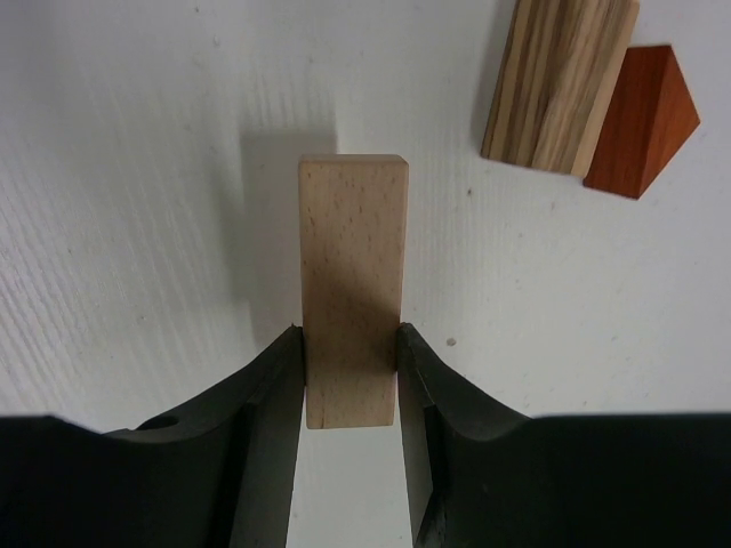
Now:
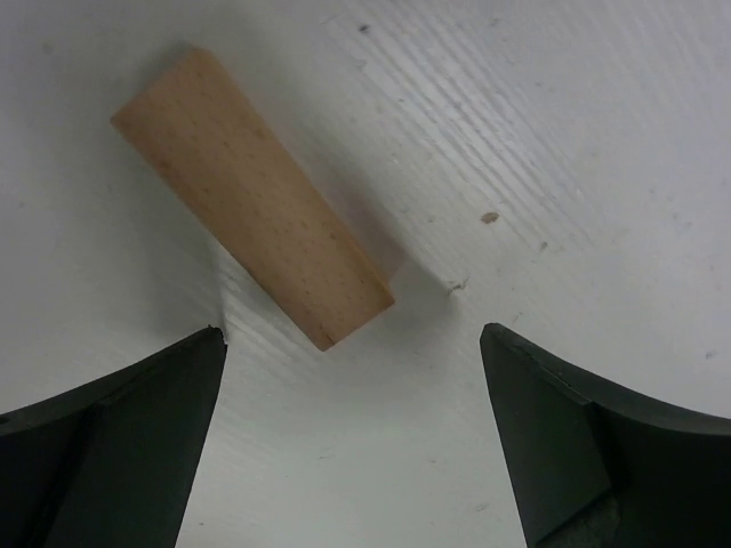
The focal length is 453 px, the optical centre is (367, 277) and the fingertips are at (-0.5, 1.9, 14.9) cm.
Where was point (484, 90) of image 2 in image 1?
[493, 267]
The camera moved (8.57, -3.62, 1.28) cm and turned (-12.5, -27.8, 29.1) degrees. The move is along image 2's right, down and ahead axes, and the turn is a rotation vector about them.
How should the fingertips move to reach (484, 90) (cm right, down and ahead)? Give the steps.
Match in image 1: (493, 267)
Lens distortion: small
With the camera's turn undone = (493, 267) rotated by (12.5, 27.8, -29.1) degrees = (736, -4)
Disparity in x = 736 - 484 = 252 px
Pixels from centre = 736 - 367 = 369 px
Depth = (focal length * move right - pixels from centre * move ahead) / disparity = (453 * 8.57 - 369 * 1.28) / 252 = (3882.21 - 472.32) / 252 = 3409.89 / 252 = 13.5 cm
Right of the camera = (x - centre x) * depth / focal length = (484 - 367) * 13.5 / 453 = 3.5 cm
Down from the camera = (y - centre y) * depth / focal length = (90 - 277) * 13.5 / 453 = -5.6 cm
From the fingertips = (right, down, depth) - fingertips = (3.5, -5.6, 13.5) - (-0.5, 1.9, 14.9) = (4.0, -7.5, -1.4) cm
Between the fingers? no
